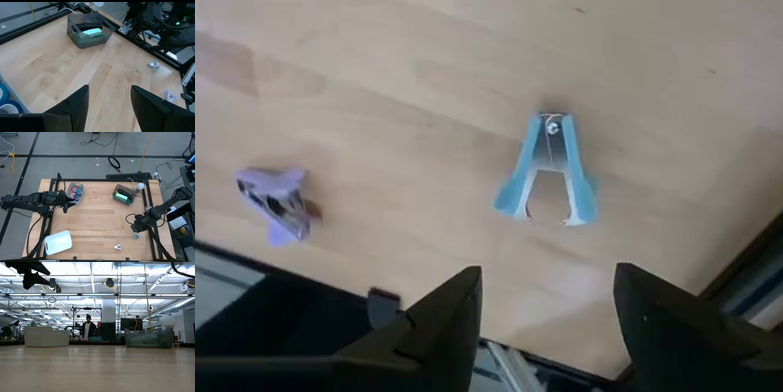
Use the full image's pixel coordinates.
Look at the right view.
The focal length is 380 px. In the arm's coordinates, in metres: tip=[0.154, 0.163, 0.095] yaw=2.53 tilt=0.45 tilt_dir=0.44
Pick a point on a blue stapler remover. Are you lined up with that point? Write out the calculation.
Blue stapler remover: at (574, 160)
Going straight down, the gripper lands at: (581, 114)
Gap right in the picture ≈ 0.000 m
Gap up in the picture ≈ -0.014 m
Picture right, in the arm's axes = (cos(yaw), sin(yaw)) = (cos(2.53), sin(2.53)) = (-0.819, 0.574)
Picture up, in the arm's axes = (-sin(yaw), cos(yaw)) = (-0.574, -0.819)
Move = gap right × picture right + gap up × picture up = 0.000 × (-0.819, 0.574) + (-0.014) × (-0.574, -0.819) = (0.008, 0.011) m
Target = tip + move = (0.154, 0.163) + (0.008, 0.011) = (0.162, 0.174) m
Distance to move = √(0.008² + 0.011²) = 0.014 m
Lined up (within 0.02 m)? 0.014 < 0.02, so yes
